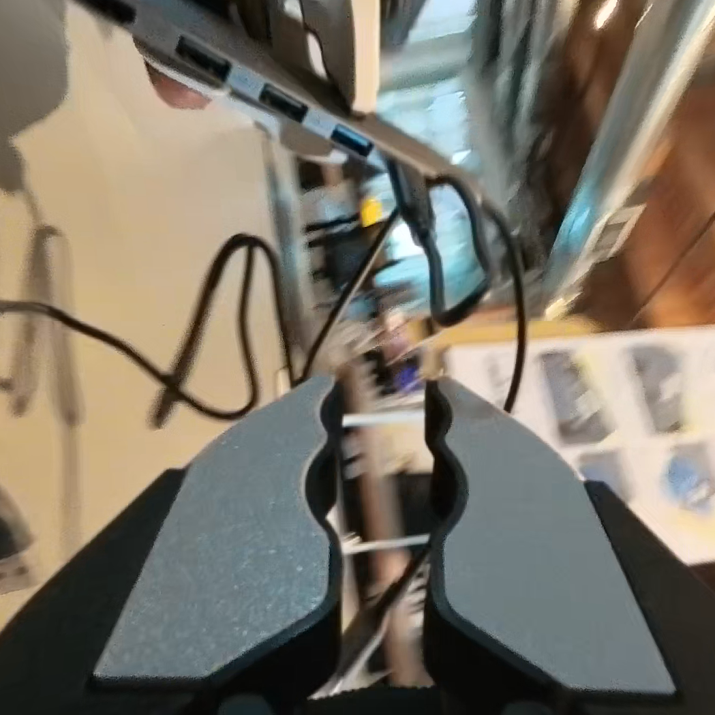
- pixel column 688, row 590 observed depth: 2.8 in.
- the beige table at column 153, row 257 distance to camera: 12.0 in.
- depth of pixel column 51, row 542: 7.0 in.
